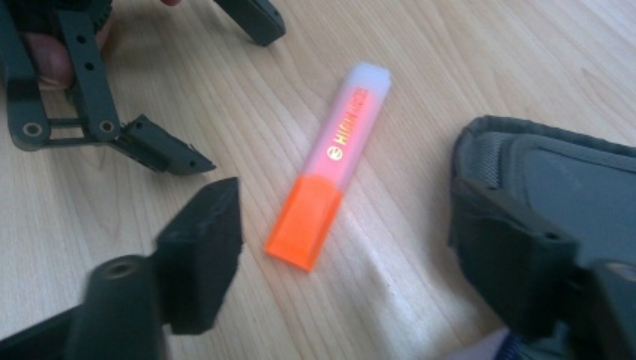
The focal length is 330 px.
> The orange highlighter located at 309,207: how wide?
2 centimeters
